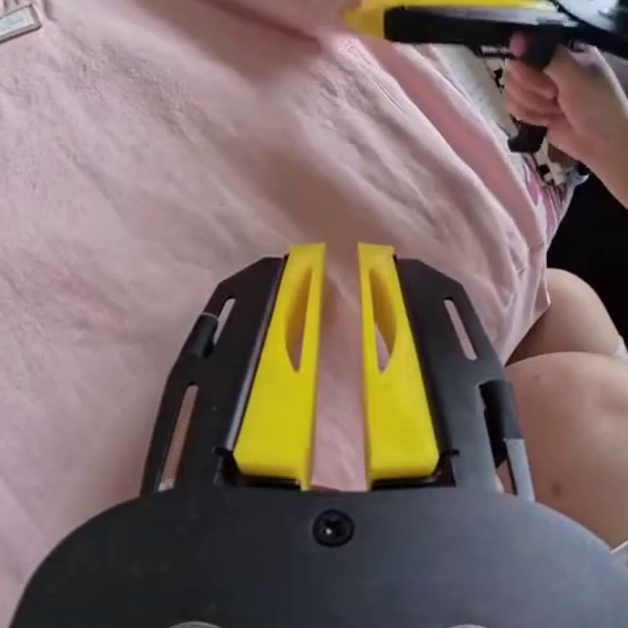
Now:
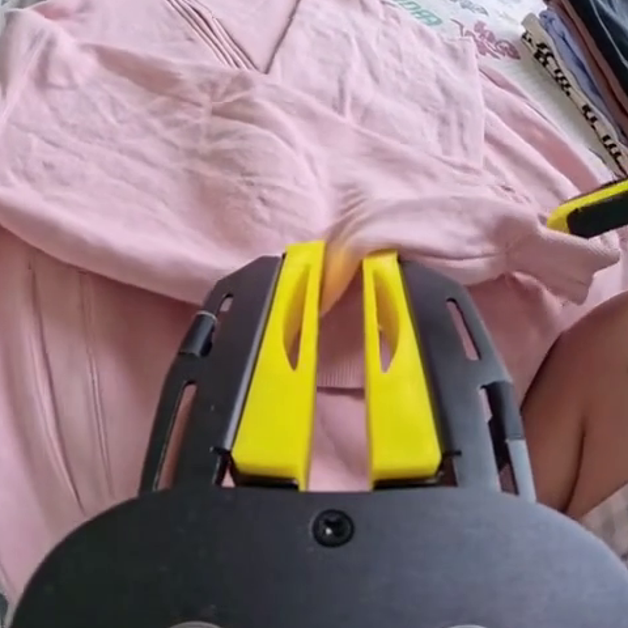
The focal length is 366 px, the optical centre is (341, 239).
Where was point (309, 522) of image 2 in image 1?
on the gripper
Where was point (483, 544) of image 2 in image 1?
on the gripper
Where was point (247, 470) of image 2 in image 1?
on the gripper
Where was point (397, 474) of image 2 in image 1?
on the gripper
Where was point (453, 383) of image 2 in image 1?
on the gripper
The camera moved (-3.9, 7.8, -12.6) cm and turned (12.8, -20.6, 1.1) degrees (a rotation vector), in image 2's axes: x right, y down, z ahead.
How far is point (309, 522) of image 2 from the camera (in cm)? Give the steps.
Same point in image 1: it moves with the camera, so can't triangulate
Depth: about 4.6 cm
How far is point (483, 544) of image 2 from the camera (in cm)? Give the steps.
Same point in image 1: it moves with the camera, so can't triangulate
Depth: about 4.1 cm
